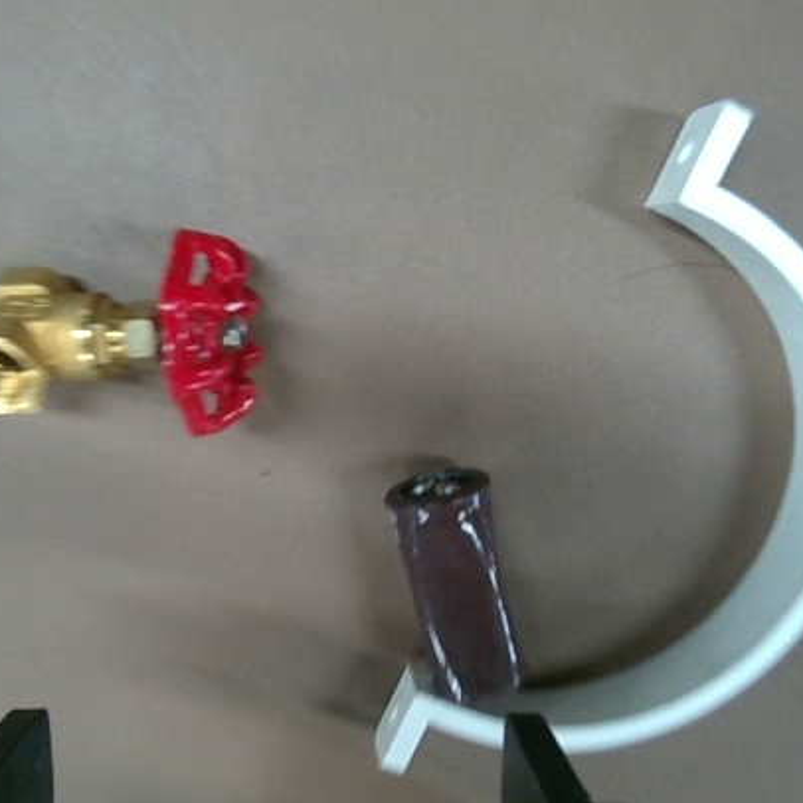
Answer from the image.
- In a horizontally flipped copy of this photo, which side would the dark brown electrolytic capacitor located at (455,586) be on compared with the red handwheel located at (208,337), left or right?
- left
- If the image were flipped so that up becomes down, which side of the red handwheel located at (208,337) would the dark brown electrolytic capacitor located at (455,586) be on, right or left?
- right
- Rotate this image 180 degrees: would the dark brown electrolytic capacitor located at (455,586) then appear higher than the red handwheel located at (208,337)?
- yes
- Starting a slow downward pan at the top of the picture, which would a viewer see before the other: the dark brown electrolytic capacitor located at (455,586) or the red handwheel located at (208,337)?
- the red handwheel
